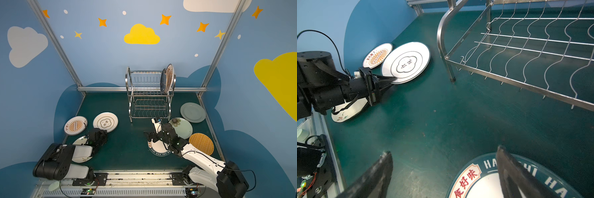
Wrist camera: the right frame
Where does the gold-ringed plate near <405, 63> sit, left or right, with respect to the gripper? left
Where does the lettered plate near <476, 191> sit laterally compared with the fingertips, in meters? 0.059 meters right
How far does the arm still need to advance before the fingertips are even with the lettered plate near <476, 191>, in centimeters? 3.9 centimeters
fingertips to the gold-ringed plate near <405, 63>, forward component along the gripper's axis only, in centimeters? 39.8 centimeters
